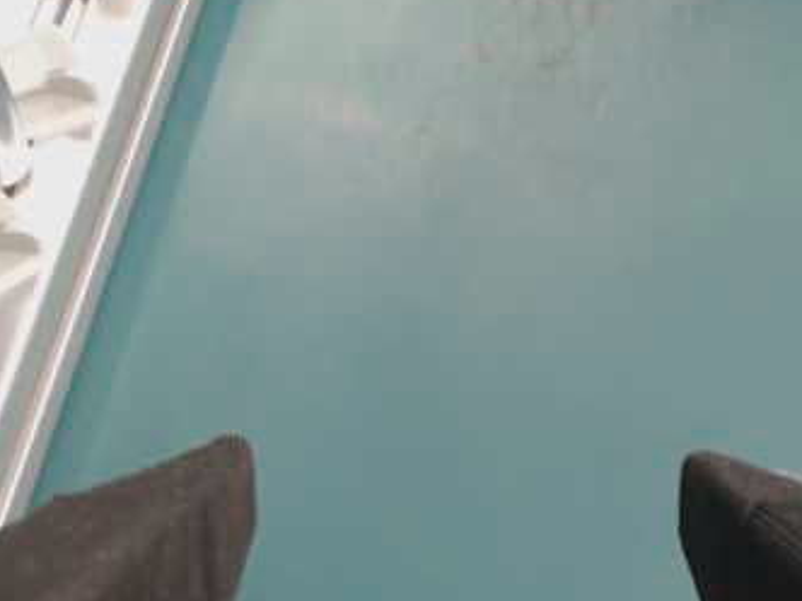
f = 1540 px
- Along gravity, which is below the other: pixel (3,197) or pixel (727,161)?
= pixel (727,161)
